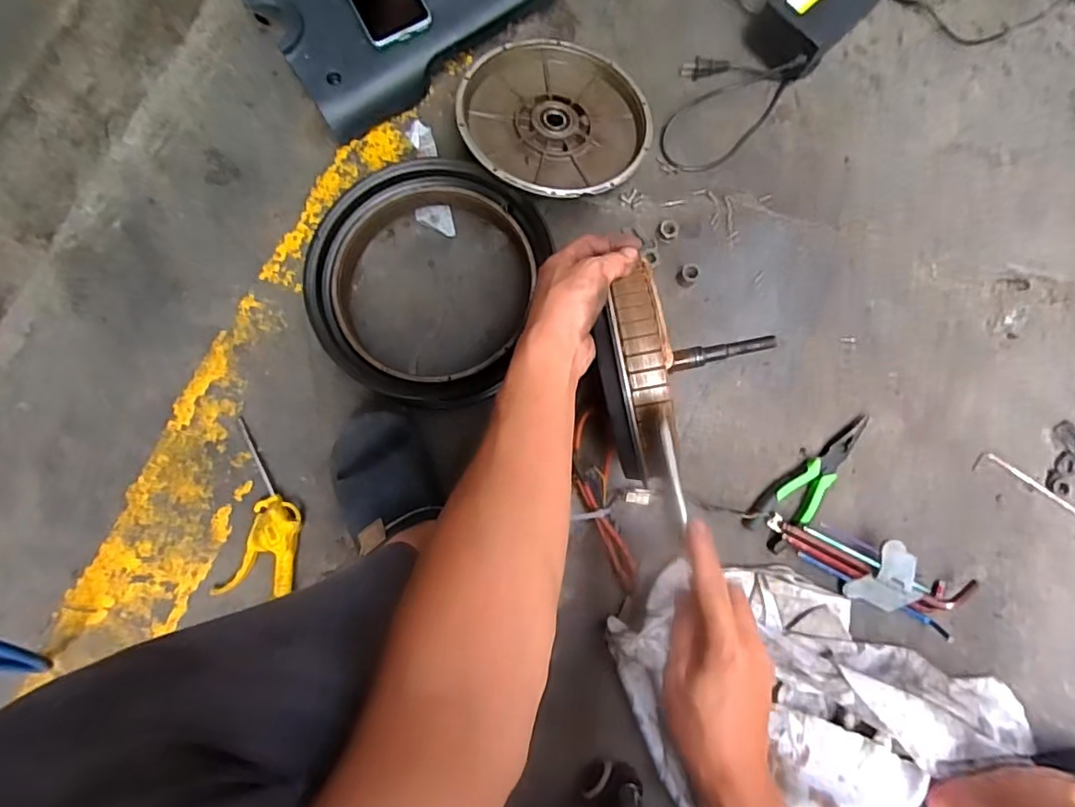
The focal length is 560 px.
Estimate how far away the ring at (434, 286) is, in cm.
62.6
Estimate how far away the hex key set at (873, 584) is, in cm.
63.0
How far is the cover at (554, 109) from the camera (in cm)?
63.9
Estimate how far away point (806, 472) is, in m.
0.636
